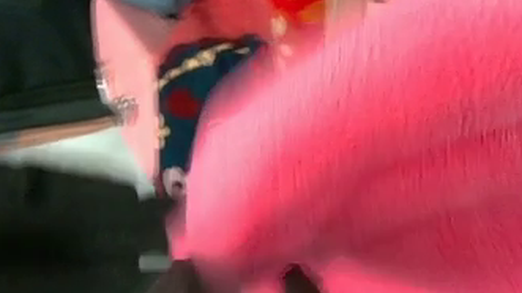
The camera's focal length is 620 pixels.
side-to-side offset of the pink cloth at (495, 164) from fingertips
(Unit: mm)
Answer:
It's 55 mm to the right.
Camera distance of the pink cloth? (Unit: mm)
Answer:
Depth: 130 mm.
